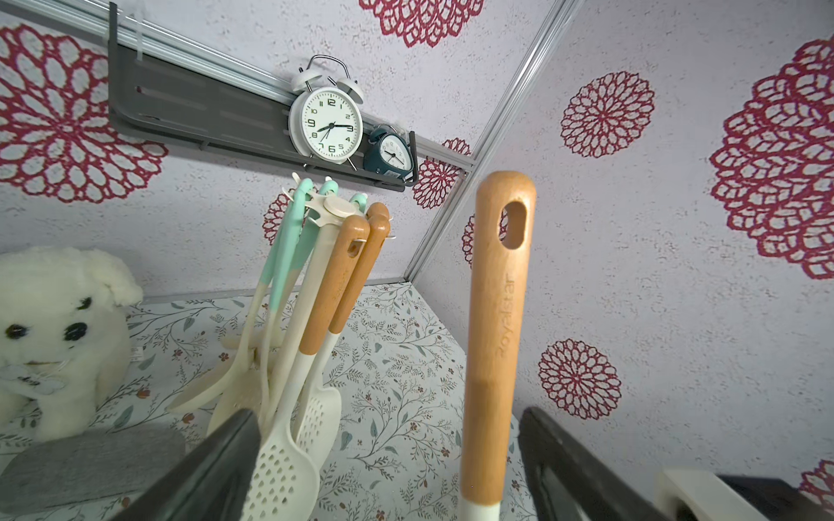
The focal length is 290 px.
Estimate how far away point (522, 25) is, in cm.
65.8
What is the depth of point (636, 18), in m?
0.59
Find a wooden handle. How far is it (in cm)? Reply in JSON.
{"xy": [354, 230], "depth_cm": 21.4}
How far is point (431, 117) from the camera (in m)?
0.68
